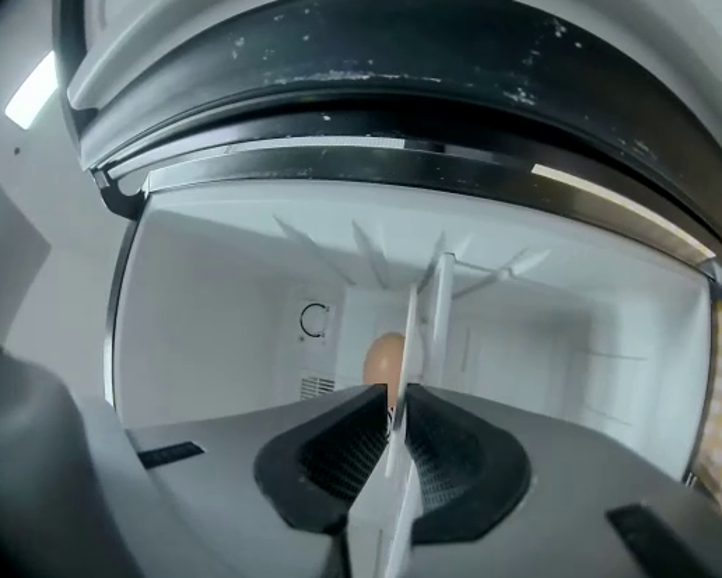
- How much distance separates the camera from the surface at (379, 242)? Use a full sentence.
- Measured from the camera, the surface at (379, 242) is 4.7 inches away.
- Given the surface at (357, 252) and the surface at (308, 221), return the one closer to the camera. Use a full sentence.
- The nearer to the camera, of the surface at (357, 252) and the surface at (308, 221), is the surface at (308, 221).
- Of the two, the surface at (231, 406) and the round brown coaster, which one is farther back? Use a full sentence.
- I'd need a view that shows the round brown coaster, and this one doesn't.
